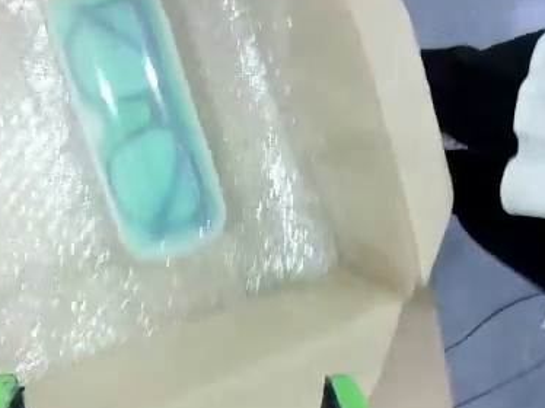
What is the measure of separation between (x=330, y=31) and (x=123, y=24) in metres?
0.11

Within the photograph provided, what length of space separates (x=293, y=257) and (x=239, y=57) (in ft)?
0.41

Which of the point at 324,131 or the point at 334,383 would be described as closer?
the point at 334,383

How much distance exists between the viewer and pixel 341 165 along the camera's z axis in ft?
0.93

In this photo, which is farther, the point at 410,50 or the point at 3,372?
the point at 3,372

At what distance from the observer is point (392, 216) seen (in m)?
0.26

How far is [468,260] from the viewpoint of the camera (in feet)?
4.69

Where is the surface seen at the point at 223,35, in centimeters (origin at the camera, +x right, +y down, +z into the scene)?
(-2.7, -10.0, 30.3)

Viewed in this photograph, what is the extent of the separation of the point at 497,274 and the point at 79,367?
4.672ft

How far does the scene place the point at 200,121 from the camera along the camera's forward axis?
0.992ft

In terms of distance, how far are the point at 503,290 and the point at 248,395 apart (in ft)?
4.69

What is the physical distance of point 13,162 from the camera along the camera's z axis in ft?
0.91

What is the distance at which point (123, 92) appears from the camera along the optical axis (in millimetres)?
271

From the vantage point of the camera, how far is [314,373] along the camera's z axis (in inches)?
10.72

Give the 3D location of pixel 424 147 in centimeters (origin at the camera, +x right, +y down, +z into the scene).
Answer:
(7.7, -2.9, 26.2)

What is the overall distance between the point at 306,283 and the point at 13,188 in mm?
181

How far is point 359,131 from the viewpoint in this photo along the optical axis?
0.26 meters

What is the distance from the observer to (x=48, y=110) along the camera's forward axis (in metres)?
0.28

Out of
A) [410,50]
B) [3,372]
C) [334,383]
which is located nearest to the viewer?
[334,383]

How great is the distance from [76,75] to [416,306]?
0.927 feet

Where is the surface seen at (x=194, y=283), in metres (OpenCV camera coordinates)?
(-0.047, 0.048, 0.316)

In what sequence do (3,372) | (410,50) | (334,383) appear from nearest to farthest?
(334,383) → (410,50) → (3,372)
